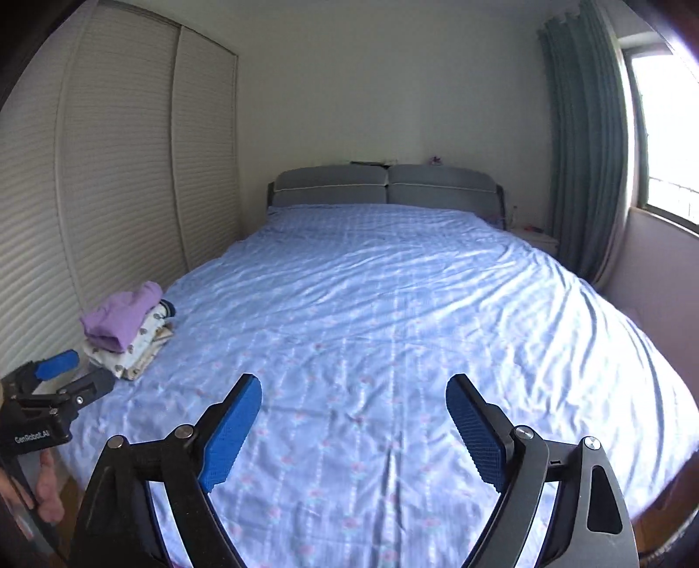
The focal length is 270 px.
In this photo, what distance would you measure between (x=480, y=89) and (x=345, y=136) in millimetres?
1315

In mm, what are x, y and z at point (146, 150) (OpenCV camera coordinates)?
(-1209, -878, 1039)

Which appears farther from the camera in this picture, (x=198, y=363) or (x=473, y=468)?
(x=198, y=363)

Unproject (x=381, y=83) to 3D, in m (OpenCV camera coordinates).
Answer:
(0.240, -1.839, 1.720)

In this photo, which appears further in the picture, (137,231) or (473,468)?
(137,231)

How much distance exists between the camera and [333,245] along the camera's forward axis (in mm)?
1144

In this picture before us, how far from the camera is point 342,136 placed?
1.954 metres

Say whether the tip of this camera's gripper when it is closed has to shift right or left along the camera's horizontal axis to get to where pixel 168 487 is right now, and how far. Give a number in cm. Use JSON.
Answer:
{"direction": "left", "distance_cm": 5.0}

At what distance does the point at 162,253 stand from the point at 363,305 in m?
1.446

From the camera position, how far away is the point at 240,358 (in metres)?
0.493

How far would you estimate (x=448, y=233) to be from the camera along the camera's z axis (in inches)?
54.50

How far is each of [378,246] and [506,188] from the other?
1717 mm

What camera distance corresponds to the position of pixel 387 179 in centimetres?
188.4

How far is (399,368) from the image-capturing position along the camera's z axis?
0.465m

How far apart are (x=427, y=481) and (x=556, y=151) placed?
2630mm

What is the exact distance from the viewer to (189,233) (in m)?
1.613

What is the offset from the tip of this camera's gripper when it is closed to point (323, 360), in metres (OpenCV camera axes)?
(-0.056, 0.074, 0.358)

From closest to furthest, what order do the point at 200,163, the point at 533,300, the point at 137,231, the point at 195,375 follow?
the point at 195,375 → the point at 533,300 → the point at 137,231 → the point at 200,163

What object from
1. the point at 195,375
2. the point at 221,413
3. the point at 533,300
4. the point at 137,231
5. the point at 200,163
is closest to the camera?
the point at 221,413

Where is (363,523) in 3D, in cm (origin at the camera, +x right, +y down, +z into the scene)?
(1.2, 25.6, 23.2)

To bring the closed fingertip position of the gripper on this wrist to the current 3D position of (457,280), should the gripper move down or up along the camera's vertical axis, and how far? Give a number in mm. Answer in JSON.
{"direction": "up", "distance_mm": 99}

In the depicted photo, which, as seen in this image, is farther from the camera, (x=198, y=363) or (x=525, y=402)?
(x=198, y=363)

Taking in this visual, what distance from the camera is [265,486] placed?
0.906 feet

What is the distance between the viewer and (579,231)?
150.3 centimetres

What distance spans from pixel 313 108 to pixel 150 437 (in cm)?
242.9

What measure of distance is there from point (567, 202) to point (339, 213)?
182.7cm

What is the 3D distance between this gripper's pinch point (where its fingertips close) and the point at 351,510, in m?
0.245
